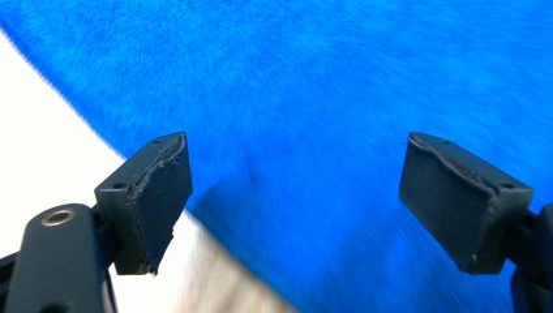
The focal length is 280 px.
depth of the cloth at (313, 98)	15.2 cm.
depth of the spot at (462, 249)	7.6 cm.
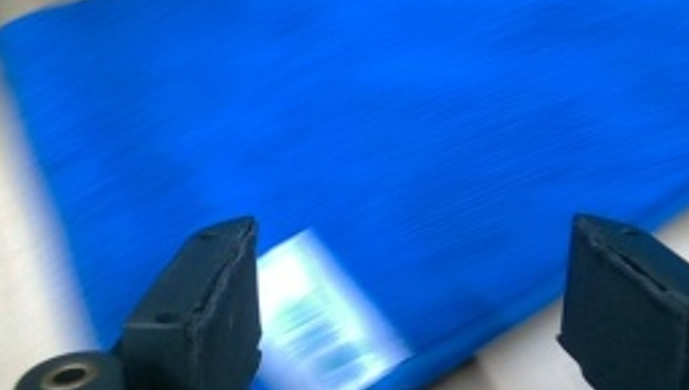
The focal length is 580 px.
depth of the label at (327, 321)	13.5 cm.
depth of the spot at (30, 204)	15.7 cm.
